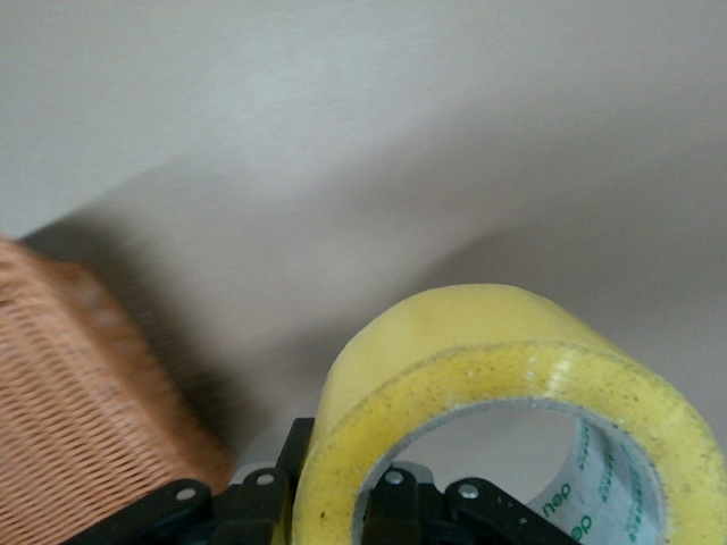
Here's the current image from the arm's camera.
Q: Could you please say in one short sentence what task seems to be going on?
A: The gripper seems to be picking up or moving a roll of yellow tape.
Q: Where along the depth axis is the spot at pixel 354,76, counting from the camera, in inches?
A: 8.4 in.
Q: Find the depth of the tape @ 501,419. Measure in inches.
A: 10.8 in.
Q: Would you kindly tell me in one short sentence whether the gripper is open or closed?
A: The gripper appears to be partly open, with its two black fingers apart.
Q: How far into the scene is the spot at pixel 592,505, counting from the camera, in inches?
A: 5.6 in.
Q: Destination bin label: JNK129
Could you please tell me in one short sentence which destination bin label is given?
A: The destination bin label is JNK129.
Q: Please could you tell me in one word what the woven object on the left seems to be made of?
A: Wicker
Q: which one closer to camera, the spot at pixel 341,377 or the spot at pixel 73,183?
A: The spot at pixel 341,377.
